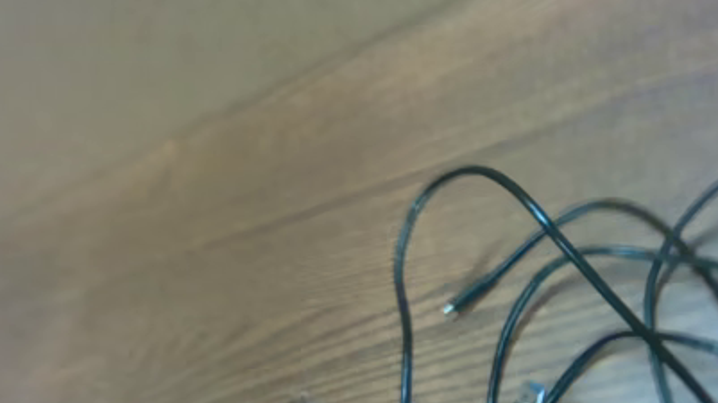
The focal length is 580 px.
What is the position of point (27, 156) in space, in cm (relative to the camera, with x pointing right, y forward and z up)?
(-41.9, 73.1, 5.6)

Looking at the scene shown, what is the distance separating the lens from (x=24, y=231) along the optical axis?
2.639 ft

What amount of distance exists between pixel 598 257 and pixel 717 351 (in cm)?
7.5

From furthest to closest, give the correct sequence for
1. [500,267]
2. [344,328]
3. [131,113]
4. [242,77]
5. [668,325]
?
[131,113]
[242,77]
[344,328]
[500,267]
[668,325]

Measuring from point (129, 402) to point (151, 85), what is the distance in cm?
31.7

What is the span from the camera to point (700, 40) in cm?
34.7

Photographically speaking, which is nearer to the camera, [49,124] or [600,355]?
[600,355]

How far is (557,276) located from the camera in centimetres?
32.9

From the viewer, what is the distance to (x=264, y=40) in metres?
0.546

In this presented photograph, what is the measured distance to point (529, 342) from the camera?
32.1 cm

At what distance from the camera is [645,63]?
0.361 meters

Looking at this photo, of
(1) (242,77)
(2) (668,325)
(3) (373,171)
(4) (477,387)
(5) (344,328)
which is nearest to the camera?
(2) (668,325)

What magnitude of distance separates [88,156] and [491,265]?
562 millimetres

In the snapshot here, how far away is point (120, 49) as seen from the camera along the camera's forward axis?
567 millimetres

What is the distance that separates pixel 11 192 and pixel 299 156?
521 millimetres

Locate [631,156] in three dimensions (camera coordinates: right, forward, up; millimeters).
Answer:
(157, 338, 26)

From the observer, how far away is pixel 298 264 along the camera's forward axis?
456mm

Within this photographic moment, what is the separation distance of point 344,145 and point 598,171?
21.3 centimetres

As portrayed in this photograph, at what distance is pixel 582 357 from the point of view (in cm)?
30.1

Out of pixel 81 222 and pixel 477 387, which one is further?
pixel 81 222

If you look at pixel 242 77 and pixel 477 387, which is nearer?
pixel 477 387

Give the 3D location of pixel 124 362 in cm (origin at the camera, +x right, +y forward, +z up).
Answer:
(-21.7, 52.7, -14.9)

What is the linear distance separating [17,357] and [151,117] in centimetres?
31.7
